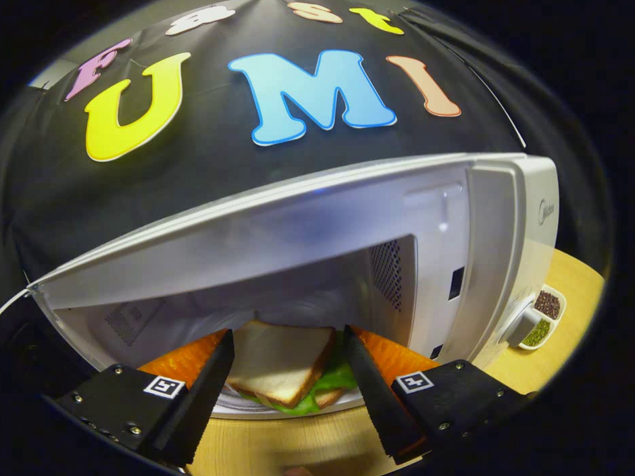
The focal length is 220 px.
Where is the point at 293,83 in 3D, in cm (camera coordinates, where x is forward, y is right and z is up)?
(35.7, -3.5, 38.3)

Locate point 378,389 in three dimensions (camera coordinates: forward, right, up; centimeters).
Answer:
(7.3, 3.2, -7.7)

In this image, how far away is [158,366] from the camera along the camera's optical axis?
0.07m

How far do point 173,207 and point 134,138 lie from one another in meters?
0.21

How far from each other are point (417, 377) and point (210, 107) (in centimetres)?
52.3

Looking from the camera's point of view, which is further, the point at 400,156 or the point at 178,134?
the point at 400,156

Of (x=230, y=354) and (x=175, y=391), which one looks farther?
(x=230, y=354)

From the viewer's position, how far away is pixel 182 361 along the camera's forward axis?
0.08 meters

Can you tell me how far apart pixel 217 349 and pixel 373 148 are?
1.539 ft

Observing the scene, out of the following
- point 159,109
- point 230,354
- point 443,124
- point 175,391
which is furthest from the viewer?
point 443,124

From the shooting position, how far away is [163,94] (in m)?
0.28

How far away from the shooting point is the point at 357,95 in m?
0.39

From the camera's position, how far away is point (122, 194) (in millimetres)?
310

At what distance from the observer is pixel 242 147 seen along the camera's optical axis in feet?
1.19

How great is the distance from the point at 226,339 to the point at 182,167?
377 millimetres

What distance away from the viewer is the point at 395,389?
0.220 feet

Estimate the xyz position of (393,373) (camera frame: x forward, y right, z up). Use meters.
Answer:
(0.082, 0.041, -0.074)

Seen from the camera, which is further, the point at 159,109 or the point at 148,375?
the point at 159,109

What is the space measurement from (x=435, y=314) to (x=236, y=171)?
0.39m

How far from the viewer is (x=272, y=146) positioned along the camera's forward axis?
37.6 centimetres

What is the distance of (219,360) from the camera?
98mm

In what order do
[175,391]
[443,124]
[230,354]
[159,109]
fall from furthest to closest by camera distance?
1. [443,124]
2. [159,109]
3. [230,354]
4. [175,391]

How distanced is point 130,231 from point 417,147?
68.8 centimetres
